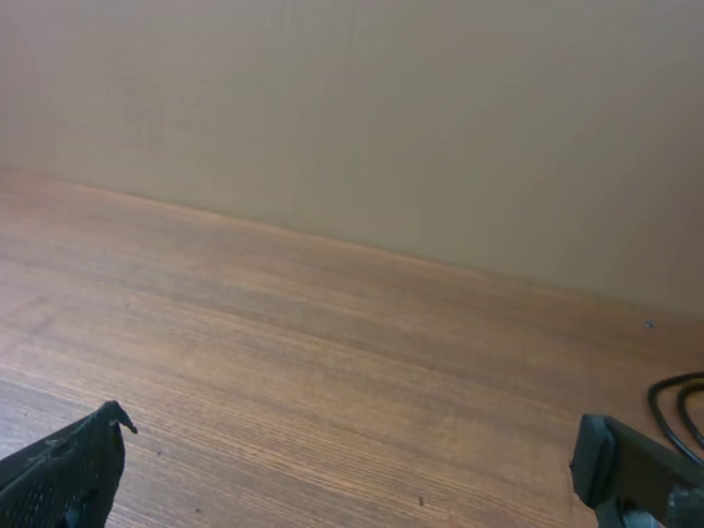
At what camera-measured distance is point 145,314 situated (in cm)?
45.0

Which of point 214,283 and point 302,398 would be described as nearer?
point 302,398

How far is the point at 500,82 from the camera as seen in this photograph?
53.5cm

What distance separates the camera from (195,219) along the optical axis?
0.669 meters

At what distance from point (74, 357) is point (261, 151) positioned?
0.365m

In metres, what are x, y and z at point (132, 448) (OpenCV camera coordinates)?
(-0.144, 0.121, 0.312)

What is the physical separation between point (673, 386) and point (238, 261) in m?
0.469

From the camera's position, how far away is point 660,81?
49.1 cm

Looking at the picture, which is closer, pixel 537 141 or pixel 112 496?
pixel 112 496

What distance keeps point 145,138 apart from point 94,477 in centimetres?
69.3

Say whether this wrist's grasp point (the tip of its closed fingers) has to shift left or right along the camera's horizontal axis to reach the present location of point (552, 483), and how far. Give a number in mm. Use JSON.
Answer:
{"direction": "right", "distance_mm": 137}

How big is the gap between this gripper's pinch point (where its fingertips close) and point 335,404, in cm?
28.6

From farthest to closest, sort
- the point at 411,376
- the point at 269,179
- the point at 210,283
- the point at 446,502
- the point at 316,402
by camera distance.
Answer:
the point at 269,179, the point at 210,283, the point at 411,376, the point at 316,402, the point at 446,502

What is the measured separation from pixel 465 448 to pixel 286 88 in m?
0.473

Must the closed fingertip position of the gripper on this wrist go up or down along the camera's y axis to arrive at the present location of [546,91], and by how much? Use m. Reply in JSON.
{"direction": "up", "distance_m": 0.227}

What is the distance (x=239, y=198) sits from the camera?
689 mm

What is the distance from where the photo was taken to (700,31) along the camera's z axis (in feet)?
1.524

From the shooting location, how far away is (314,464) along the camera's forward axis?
31.7cm

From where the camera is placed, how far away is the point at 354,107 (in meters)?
0.592

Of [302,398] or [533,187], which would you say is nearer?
[302,398]

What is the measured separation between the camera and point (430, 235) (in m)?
0.630

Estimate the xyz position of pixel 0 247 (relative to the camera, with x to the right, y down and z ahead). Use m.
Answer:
(-0.397, -0.019, 0.536)

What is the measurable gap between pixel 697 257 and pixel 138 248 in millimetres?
660

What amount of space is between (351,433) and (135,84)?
0.576 metres

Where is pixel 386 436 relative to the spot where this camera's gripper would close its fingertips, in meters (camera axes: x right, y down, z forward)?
(0.025, 0.091, 0.252)

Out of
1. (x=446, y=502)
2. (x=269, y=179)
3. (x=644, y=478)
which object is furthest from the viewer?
(x=269, y=179)

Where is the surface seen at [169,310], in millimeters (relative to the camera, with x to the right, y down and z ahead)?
(-177, 45, 462)
